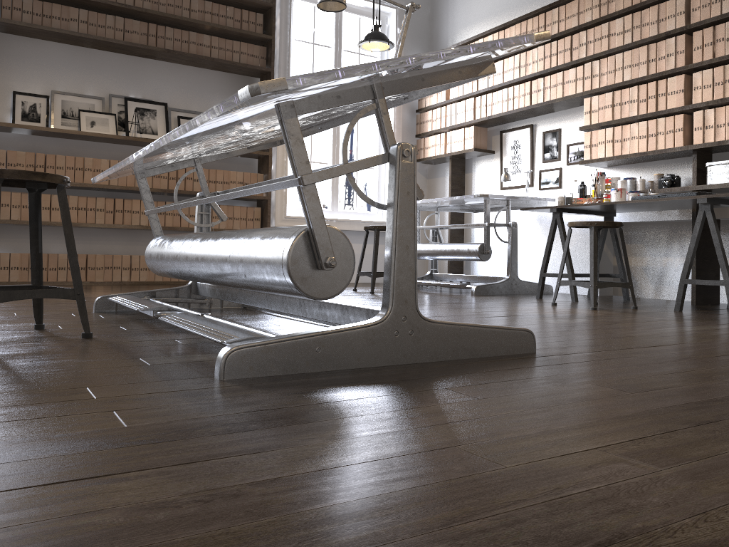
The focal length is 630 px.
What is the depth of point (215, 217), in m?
5.84
